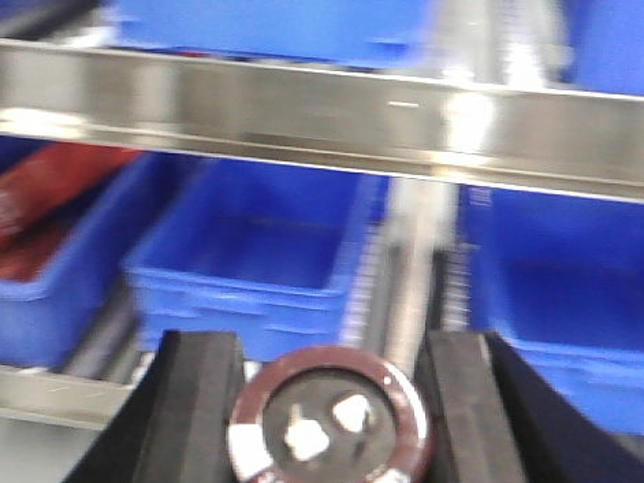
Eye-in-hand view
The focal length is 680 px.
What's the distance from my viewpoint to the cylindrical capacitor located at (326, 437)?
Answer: Close to 10.5 centimeters.
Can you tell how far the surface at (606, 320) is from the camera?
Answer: The camera is 119.1 centimeters from the surface at (606, 320).
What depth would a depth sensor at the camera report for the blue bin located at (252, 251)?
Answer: Close to 136.0 centimeters.
